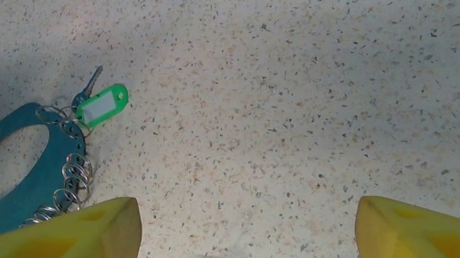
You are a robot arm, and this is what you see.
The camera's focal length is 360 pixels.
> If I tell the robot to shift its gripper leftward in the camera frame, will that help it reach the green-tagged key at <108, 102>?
yes
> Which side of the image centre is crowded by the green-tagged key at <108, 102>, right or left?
left
